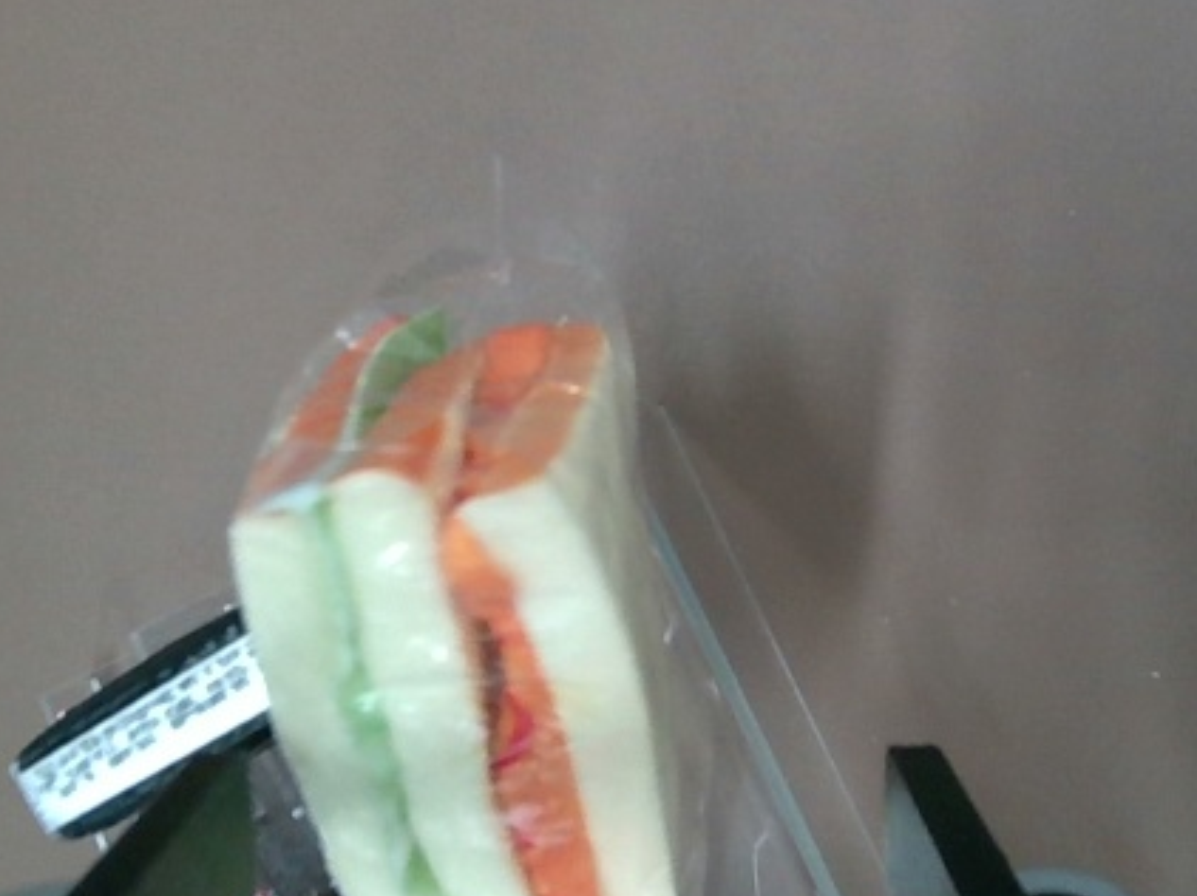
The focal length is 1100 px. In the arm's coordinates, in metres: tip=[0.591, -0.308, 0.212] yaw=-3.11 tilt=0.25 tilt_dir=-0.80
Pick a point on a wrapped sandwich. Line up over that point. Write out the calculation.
Wrapped sandwich: at (480, 693)
Where the gripper would land: (579, 759)
Gap right in the picture ≈ -0.006 m
Gap up in the picture ≈ 0.014 m
Picture right, in the arm's axes = (cos(yaw), sin(yaw)) = (cos(-3.11), sin(-3.11)) = (-1.000, -0.032)
Picture up, in the arm's axes = (-sin(yaw), cos(yaw)) = (0.032, -1.000)
Move = gap right · picture right + gap up · picture up = -0.006 · (-1.000, -0.032) + 0.014 · (0.032, -1.000) = (0.006, -0.014) m
Target = tip + move = (0.591, -0.308) + (0.006, -0.014) = (0.597, -0.322) m
Length of the move = √(0.006² + (-0.014)²) = 0.015 m
Lined up before moving (within 0.02 m)? 0.015 < 0.02, so yes
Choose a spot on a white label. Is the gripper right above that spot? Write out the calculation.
White label: at (154, 724)
Where the gripper would land: (579, 759)
Gap right in the picture ≈ -0.118 m
Gap up in the picture ≈ -0.017 m, ignoring height (the point only appears above the landing spot because of the viewpoint)
Picture right, in the arm's axes = (cos(yaw), sin(yaw)) = (cos(-3.11), sin(-3.11)) = (-1.000, -0.032)
Picture up, in the arm's axes = (-sin(yaw), cos(yaw)) = (0.032, -1.000)
Move = gap right · picture right + gap up · picture up = -0.118 · (-1.000, -0.032) + (-0.017) · (0.032, -1.000) = (0.117, 0.021) m
Target = tip + move = (0.591, -0.308) + (0.117, 0.021) = (0.708, -0.287) m
Length of the move = √(0.117² + 0.021²) = 0.119 m
Lined up (within 0.02 m)? 0.119 ≥ 0.02, so no
